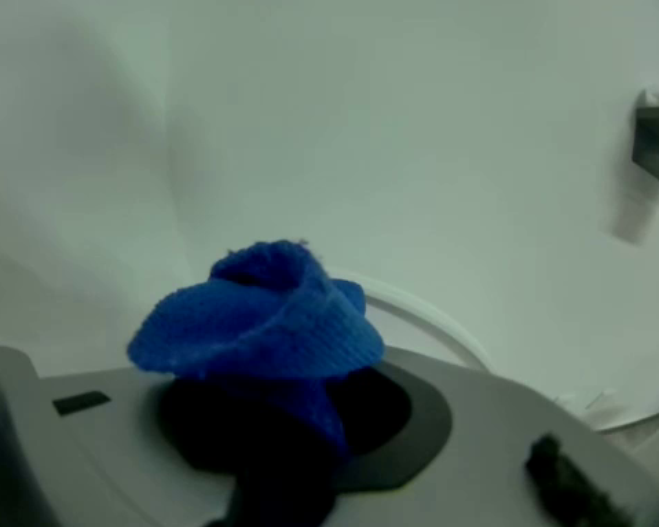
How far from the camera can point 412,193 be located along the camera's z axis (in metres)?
0.30

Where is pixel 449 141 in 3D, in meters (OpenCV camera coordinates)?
(0.175, -0.166, 0.246)

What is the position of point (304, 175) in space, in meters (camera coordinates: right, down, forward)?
(-0.042, -0.155, 0.342)

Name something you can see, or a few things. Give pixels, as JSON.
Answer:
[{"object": "cloth", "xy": [263, 324]}]

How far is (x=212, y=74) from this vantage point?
29.0 cm

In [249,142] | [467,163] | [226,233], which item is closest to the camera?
[467,163]

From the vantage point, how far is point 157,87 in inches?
12.12

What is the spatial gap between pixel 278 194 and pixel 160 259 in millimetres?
453

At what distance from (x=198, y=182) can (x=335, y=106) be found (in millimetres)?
380

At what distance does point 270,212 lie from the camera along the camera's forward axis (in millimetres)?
403

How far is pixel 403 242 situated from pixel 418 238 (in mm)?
26

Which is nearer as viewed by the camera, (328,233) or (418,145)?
(418,145)

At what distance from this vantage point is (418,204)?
30.3 centimetres

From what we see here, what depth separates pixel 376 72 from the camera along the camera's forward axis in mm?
228

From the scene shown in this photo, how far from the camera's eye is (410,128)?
0.26 m

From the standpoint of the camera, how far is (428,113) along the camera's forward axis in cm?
23.7

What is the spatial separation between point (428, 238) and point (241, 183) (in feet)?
1.24
